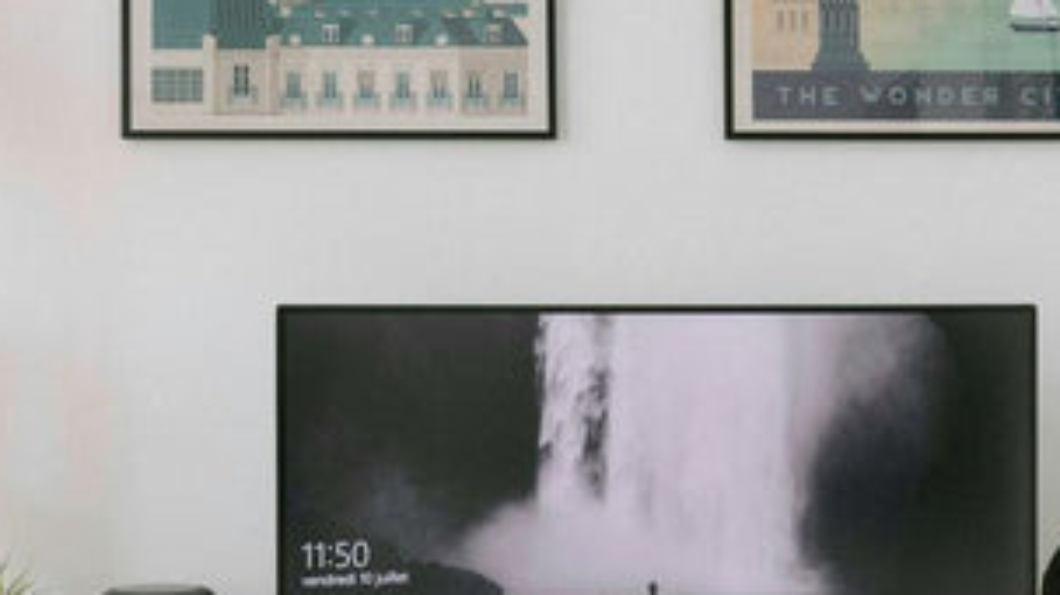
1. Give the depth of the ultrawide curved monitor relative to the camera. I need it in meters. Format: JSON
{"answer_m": 1.81}
